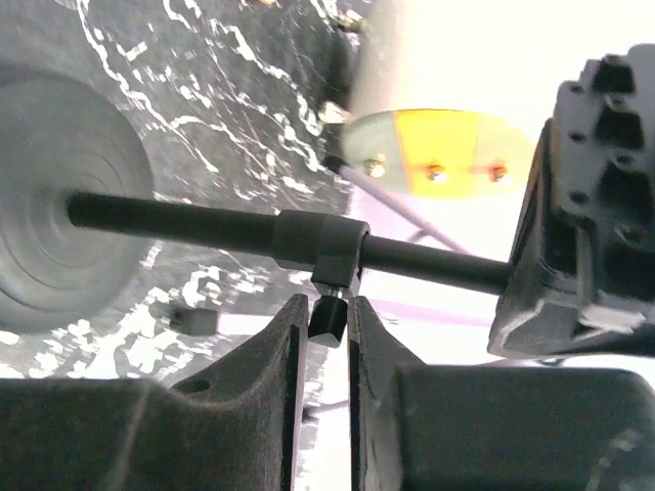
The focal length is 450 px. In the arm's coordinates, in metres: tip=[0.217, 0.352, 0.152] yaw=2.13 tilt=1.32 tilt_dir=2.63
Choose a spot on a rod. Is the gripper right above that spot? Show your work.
Rod: at (212, 227)
Going straight down, the gripper lands at: (326, 302)
Offset right in the image ≈ 0.017 m, after correcting for the viewing angle (in raw pixels, the point is left of the landing spot)
Offset up in the image ≈ 0.016 m
Image right, in the arm's axes = (cos(yaw), sin(yaw)) = (cos(2.13), sin(2.13)) = (-0.531, 0.848)
Image up, in the arm's axes = (-sin(yaw), cos(yaw)) = (-0.848, -0.531)
Move = offset right × image right + offset up × image up = 0.017 × (-0.531, 0.848) + 0.016 × (-0.848, -0.531) = (-0.023, 0.006) m
New position = tip + move = (0.217, 0.352) + (-0.023, 0.006) = (0.194, 0.358) m
Distance to move = √((-0.023)² + 0.006²) = 0.024 m
Lined up (within 0.02 m)? 0.024 ≥ 0.02, so no
